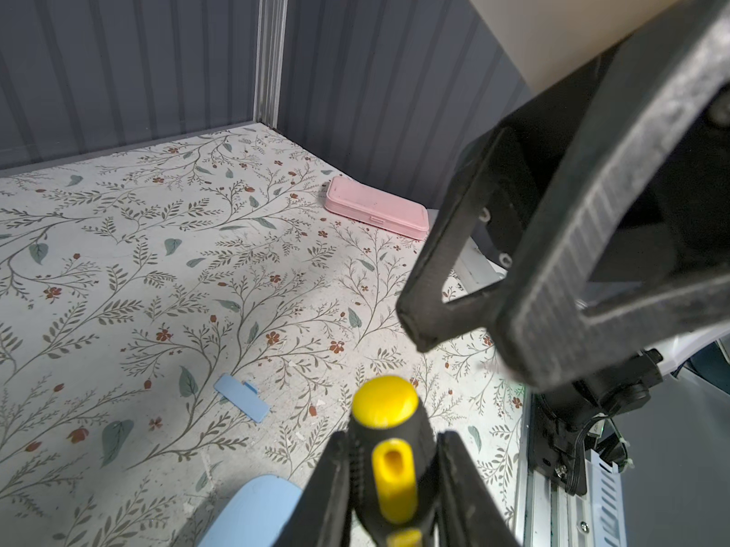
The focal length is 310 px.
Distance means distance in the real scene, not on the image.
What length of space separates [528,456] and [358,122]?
25.00 inches

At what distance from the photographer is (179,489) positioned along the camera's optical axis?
25.0 centimetres

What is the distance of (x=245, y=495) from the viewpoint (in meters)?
0.225

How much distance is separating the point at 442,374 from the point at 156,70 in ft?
2.083

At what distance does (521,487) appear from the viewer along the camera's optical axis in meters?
0.316

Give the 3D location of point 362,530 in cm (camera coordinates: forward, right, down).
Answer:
(6.0, 0.0, 4.7)

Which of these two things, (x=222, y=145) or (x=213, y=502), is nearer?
(x=213, y=502)

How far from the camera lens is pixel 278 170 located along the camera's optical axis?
0.606m

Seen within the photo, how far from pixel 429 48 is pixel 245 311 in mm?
514

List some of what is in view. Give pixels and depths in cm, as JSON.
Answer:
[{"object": "screwdriver", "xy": [394, 477], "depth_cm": 6.6}]

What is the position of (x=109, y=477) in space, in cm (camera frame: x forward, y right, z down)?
(24.6, -18.9, 14.3)

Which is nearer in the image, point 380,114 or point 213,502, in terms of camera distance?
point 213,502

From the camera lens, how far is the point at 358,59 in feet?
1.995

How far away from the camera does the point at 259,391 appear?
316 millimetres

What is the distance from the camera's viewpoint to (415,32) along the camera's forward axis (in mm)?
536

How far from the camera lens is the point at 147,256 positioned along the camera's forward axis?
15.39 inches

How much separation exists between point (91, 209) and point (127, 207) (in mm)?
35

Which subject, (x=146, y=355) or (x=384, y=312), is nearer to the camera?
(x=146, y=355)
